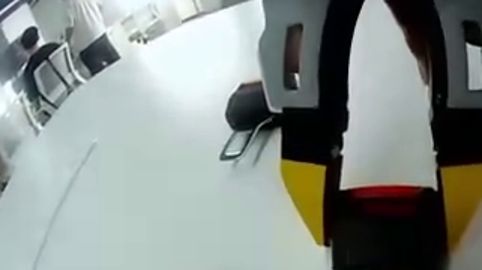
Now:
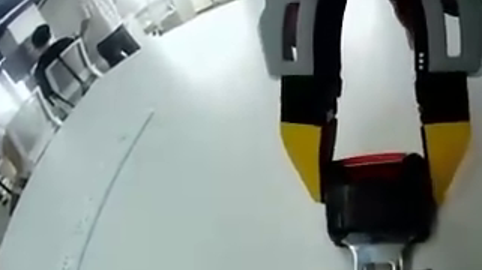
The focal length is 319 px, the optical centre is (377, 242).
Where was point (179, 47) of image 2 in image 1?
[128, 74]
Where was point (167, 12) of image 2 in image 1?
[152, 20]
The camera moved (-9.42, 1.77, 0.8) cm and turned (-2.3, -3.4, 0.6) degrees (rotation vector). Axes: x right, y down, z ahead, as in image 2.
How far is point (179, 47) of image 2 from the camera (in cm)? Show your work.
In image 1: (128, 74)
Lens distortion: too large to triangulate
Depth by eye ~ 39.3 cm
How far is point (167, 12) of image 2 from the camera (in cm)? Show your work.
In image 1: (152, 20)
Lens distortion: too large to triangulate
Depth by eye ~ 266.8 cm
